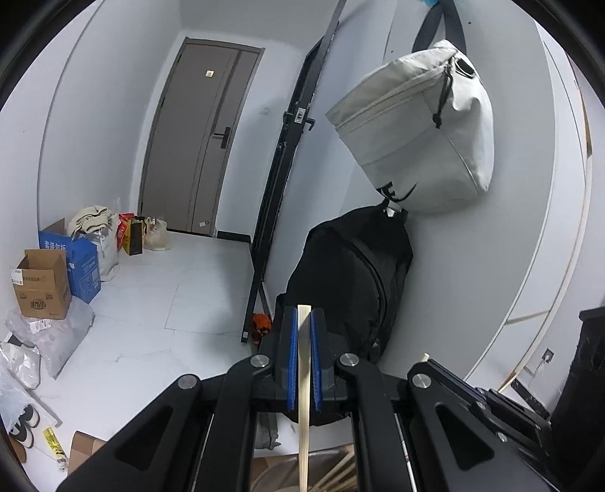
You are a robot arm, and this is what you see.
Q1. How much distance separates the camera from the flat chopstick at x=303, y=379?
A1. 115 mm.

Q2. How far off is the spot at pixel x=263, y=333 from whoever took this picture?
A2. 1033 mm.

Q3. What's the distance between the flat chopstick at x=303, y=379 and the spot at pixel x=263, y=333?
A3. 977 mm.

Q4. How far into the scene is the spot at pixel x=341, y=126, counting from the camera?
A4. 257 mm.

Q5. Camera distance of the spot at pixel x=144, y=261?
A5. 1377 mm.

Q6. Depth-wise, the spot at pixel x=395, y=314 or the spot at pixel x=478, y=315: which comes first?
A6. The spot at pixel x=478, y=315.

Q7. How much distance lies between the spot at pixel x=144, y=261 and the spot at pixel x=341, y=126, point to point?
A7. 1626 mm.

